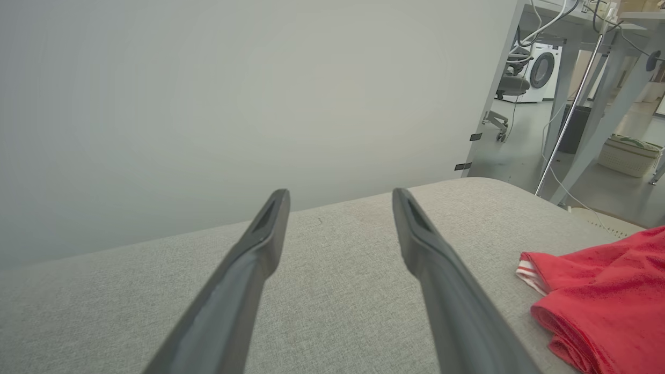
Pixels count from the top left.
Input: How much more distant than the garment located at column 610, row 296 is pixel column 158, row 27?
Output: 0.135 metres
Input: Could you check if pixel column 313, row 243 is closer to the camera than 0.2 metres?
Output: No
Input: So how far away from us is pixel column 205, row 241 in this picture?
Output: 0.336 metres
Input: Depth to pixel column 458, row 339, please.
Output: 0.059 metres
Input: I'm trying to figure out how much farther back pixel column 291, row 92 is than pixel column 84, row 350. Any idea?
Output: 0.305 metres
Input: Checking: how far is pixel column 111, row 72 from my camera right now?
Output: 0.391 metres
Input: Judging from the image, how far is the garment located at column 610, row 296 from pixel column 84, row 350?
Output: 0.479 metres
